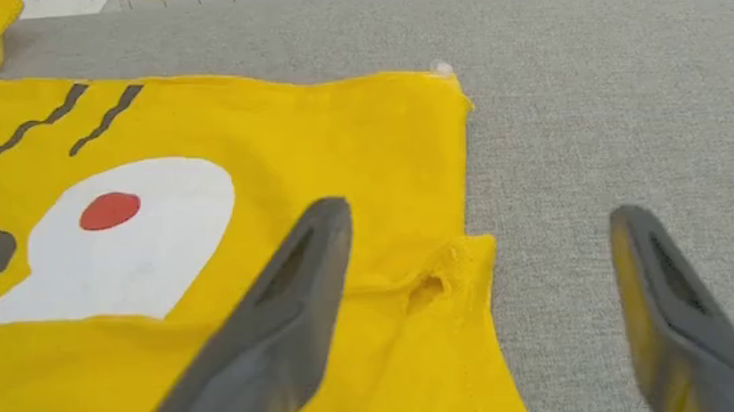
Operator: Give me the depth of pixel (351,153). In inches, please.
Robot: Estimated at 11.5 in.
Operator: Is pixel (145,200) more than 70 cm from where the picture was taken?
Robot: no
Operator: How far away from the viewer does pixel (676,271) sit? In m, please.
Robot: Depth: 0.088 m.
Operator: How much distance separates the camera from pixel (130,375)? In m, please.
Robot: 0.234 m, roughly.
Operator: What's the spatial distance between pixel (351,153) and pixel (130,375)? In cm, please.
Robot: Straight line: 12.1 cm.
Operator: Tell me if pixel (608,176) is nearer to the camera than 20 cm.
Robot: no
